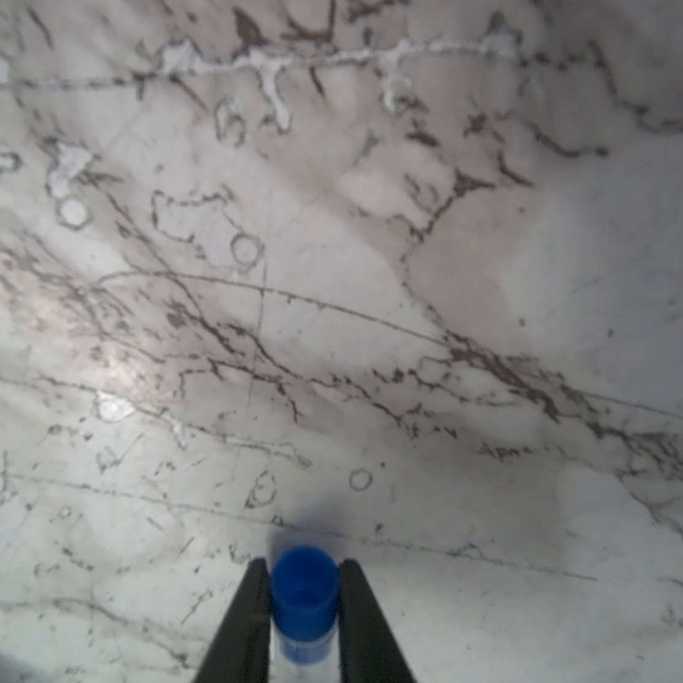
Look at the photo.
Edge to edge, the bright blue cap spans 0.014 m.
The distance from the camera to the bright blue cap comes out to 0.084 m.
